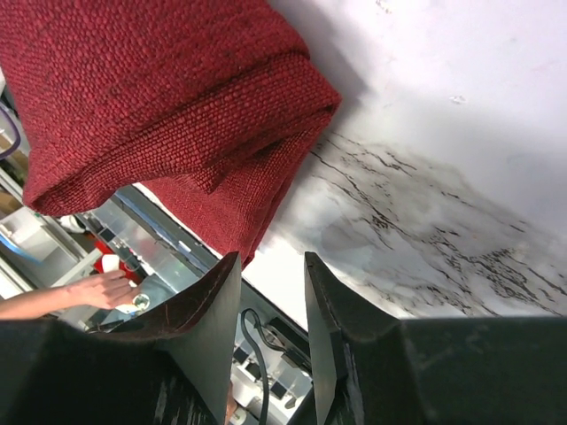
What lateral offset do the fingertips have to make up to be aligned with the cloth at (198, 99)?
1.2 centimetres left.
